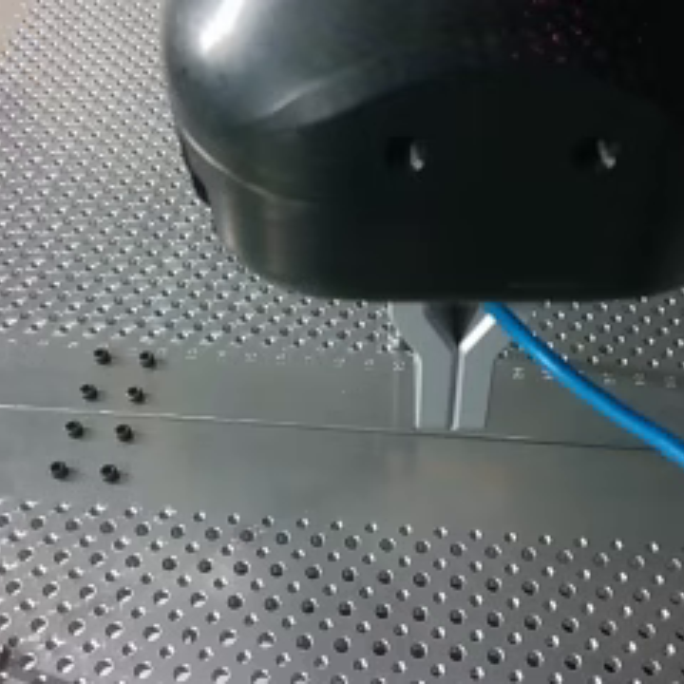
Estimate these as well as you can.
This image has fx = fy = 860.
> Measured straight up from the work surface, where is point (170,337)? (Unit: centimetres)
0.0
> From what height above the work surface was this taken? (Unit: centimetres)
43.9
